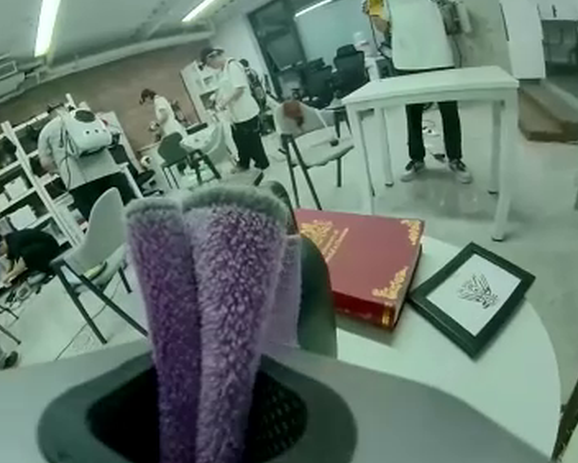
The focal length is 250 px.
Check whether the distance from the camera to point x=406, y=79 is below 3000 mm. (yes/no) yes
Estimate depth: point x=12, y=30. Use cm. 108.4 cm
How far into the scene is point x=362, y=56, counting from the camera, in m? 3.468 m
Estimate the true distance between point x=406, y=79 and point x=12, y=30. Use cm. 387.8 cm
